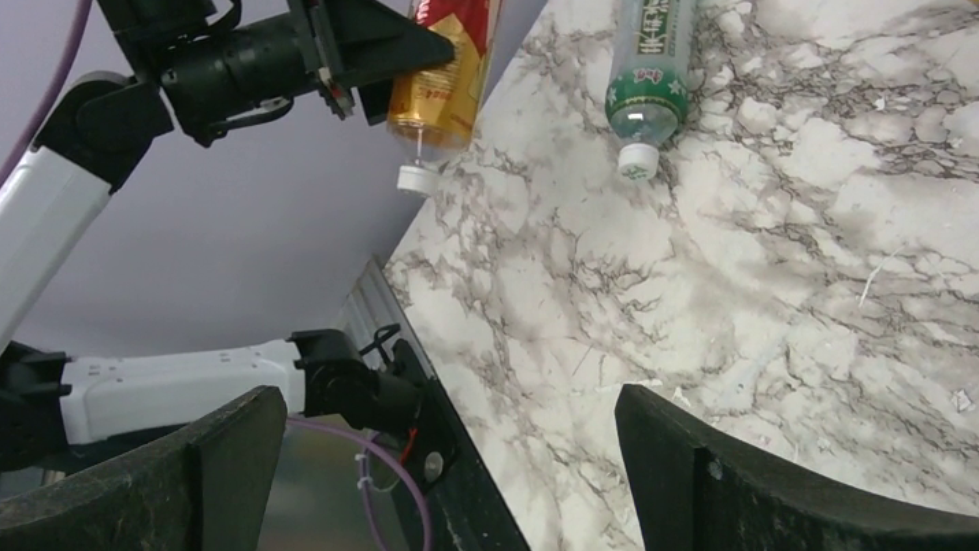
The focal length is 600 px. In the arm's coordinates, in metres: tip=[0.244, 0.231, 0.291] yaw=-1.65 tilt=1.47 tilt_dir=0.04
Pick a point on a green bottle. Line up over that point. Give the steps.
Green bottle: at (656, 87)
Spot straight below the gripper: (861, 533)
Offset right in the image ~ -0.020 m
Offset up in the image ~ 0.324 m
Image right, in the arm's axes = (cos(yaw), sin(yaw)) = (cos(-1.65), sin(-1.65)) = (-0.079, -0.997)
Image up, in the arm's axes = (-sin(yaw), cos(yaw)) = (0.997, -0.079)
Move = offset right * image right + offset up * image up = -0.020 * (-0.079, -0.997) + 0.324 * (0.997, -0.079) = (0.325, -0.006) m
Target = tip + move = (0.244, 0.231) + (0.325, -0.006) = (0.569, 0.225) m
Length of the move = sqrt(0.325**2 + (-0.006)**2) = 0.325 m
Lined up already (within 0.02 m)? 0.325 >= 0.02, so no
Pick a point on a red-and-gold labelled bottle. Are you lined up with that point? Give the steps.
Red-and-gold labelled bottle: at (434, 103)
Spot straight below the gripper: (861, 533)
Offset right in the image ~ -0.118 m
Offset up in the image ~ 0.285 m
Image right, in the arm's axes = (cos(yaw), sin(yaw)) = (cos(-1.65), sin(-1.65)) = (-0.079, -0.997)
Image up, in the arm's axes = (-sin(yaw), cos(yaw)) = (0.997, -0.079)
Move = offset right * image right + offset up * image up = -0.118 * (-0.079, -0.997) + 0.285 * (0.997, -0.079) = (0.293, 0.095) m
Target = tip + move = (0.244, 0.231) + (0.293, 0.095) = (0.537, 0.326) m
Length of the move = sqrt(0.293**2 + 0.095**2) = 0.308 m
Lined up (within 0.02 m)? 0.308 >= 0.02, so no
